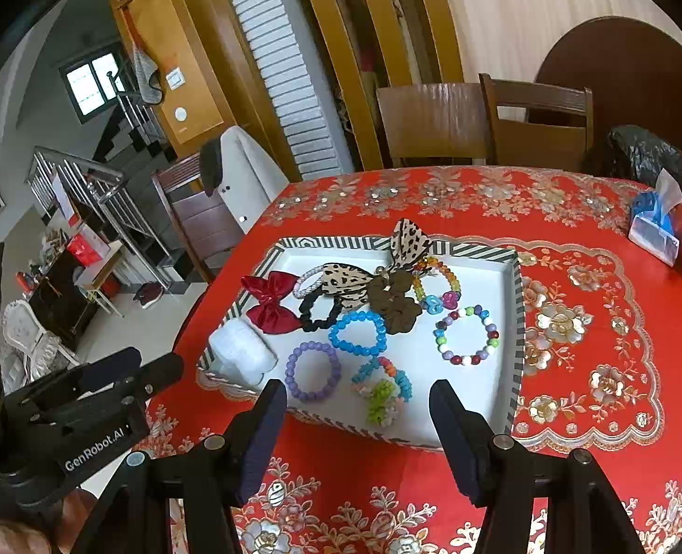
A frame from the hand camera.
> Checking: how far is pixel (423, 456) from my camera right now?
The depth is 19.7 cm.
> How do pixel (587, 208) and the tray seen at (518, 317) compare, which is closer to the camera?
The tray seen at (518, 317).
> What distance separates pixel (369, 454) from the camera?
It's about 21.1 cm away.
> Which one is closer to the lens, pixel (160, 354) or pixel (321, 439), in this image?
Pixel (321, 439).
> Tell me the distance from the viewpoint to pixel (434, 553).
13.3 cm or so.
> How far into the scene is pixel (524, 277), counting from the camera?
About 29.5 cm.
